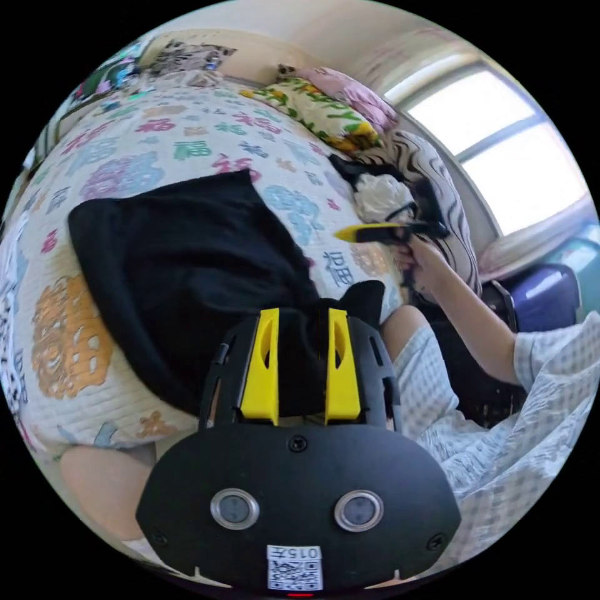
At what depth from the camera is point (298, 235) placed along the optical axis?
434 millimetres

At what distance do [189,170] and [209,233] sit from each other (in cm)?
23.5

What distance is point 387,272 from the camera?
648mm

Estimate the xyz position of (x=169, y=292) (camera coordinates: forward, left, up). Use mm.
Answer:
(218, 200, 20)

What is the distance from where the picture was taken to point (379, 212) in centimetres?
66.5

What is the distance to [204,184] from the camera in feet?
0.996

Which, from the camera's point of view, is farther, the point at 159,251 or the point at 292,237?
the point at 292,237

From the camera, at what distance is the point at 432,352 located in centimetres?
43.0

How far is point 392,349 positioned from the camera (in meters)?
0.509

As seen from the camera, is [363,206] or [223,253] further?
[363,206]

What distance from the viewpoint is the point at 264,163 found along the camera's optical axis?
456 millimetres

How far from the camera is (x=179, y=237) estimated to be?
0.255 metres

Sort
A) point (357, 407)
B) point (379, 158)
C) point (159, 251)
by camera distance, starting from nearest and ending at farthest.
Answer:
1. point (357, 407)
2. point (159, 251)
3. point (379, 158)

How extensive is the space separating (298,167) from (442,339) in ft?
3.006

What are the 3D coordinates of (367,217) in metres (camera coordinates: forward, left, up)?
(0.694, -0.287, 0.394)

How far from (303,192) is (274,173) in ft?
0.377

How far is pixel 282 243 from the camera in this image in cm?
37.4

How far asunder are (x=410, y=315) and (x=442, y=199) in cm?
64.2

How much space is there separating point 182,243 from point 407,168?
115.7 centimetres

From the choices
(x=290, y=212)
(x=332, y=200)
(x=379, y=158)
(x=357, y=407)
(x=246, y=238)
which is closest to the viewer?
(x=357, y=407)

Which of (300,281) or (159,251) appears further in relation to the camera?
(300,281)

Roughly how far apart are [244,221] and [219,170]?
0.668 feet

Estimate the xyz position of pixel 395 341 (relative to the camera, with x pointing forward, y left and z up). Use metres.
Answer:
(0.518, -0.302, -0.116)
